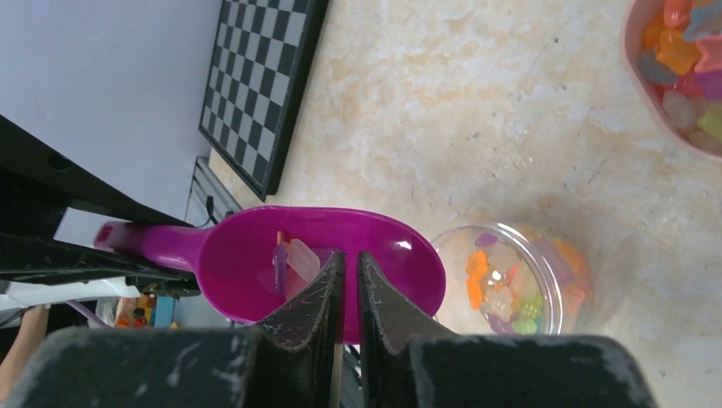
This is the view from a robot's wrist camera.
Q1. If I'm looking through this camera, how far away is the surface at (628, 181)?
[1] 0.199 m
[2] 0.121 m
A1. 1

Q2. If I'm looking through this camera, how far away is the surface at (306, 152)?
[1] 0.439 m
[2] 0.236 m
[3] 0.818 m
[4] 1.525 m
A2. 1

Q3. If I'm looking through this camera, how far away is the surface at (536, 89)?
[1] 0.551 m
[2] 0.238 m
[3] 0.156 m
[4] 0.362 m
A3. 2

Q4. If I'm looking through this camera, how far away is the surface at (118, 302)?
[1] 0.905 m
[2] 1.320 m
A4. 1

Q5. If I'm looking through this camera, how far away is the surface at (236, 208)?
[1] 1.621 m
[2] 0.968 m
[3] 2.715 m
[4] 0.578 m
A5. 4

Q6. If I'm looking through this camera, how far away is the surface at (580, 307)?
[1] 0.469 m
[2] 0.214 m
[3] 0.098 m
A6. 2

